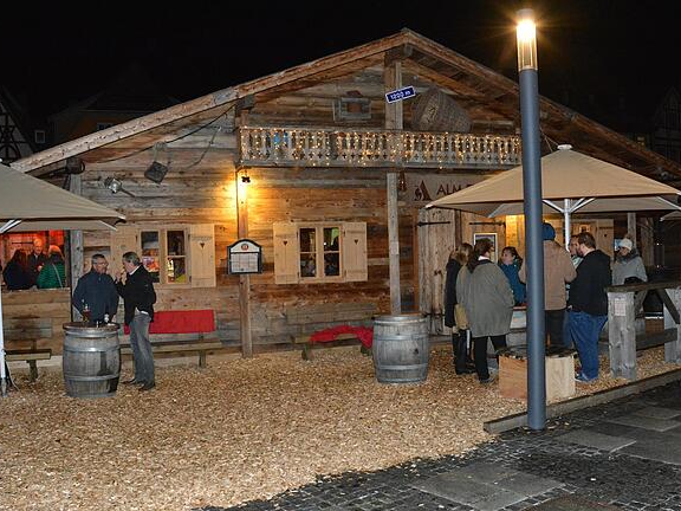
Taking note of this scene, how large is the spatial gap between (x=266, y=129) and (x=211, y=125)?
115cm

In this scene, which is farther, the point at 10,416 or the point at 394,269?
the point at 394,269

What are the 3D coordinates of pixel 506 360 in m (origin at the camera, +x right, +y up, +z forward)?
(1.83, -1.15, 7.97)

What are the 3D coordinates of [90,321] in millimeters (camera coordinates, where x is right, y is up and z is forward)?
(-3203, -840, 9315)

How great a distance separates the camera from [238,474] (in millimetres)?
5620

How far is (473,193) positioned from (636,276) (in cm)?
316

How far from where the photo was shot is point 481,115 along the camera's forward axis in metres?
15.1

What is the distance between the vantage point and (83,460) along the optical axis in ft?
20.1

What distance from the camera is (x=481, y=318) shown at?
28.9 feet

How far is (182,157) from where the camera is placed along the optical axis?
12446mm

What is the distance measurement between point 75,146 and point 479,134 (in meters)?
7.62

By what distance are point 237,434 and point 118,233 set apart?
620 cm

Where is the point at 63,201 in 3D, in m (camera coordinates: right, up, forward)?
(-3.17, 0.62, 8.32)

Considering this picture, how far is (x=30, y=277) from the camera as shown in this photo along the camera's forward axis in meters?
14.9

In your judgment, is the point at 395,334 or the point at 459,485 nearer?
the point at 459,485

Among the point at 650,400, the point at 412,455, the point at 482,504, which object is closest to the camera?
the point at 482,504

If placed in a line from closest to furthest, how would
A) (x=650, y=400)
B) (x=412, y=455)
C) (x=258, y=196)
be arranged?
(x=412, y=455) → (x=650, y=400) → (x=258, y=196)

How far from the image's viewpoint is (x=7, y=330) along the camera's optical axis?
10813 mm

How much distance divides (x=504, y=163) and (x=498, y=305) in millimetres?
5975

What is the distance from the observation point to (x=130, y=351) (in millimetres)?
11824

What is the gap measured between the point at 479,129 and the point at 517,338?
21.2ft

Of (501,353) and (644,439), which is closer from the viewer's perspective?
(644,439)

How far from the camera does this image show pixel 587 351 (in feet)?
28.3
